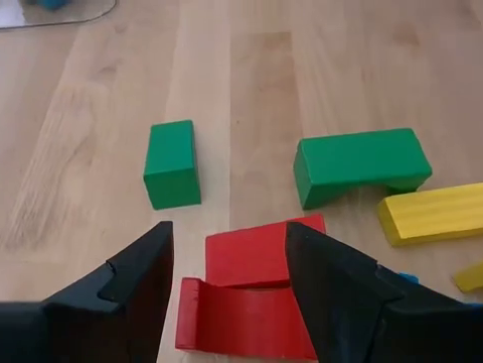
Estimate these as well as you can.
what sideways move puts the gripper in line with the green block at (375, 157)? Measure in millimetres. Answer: Estimate: 80 mm to the right.
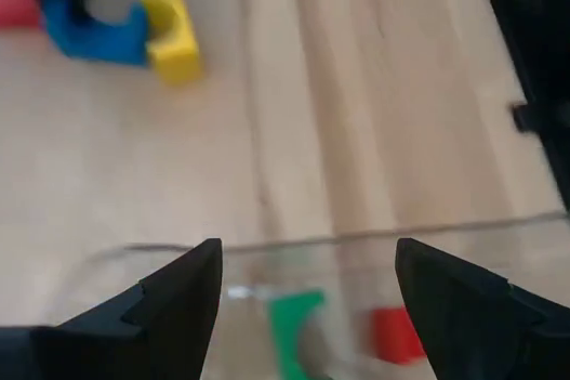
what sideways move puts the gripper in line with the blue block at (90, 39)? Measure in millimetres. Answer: Estimate: 137 mm to the left.
